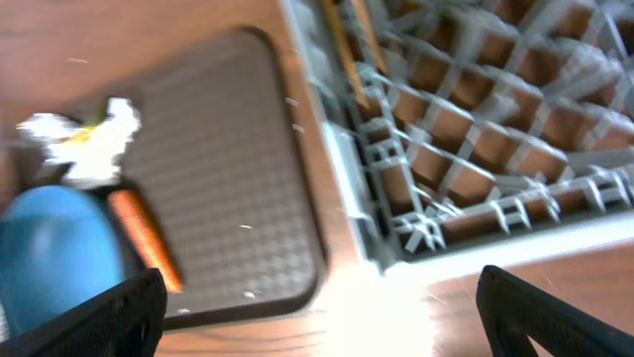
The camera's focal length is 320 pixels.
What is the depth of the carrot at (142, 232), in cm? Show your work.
Actual size ≈ 13.4 cm
Edges: (118, 192), (177, 292)
Apparent size = √((177 - 118)² + (292 - 192)²) = 116 px
Distance = focal length × actual size / apparent size = 320 × 13.4 / 116 = 37.0 cm
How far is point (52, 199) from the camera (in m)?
0.396
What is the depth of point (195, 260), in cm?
36.4
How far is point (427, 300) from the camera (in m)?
0.291
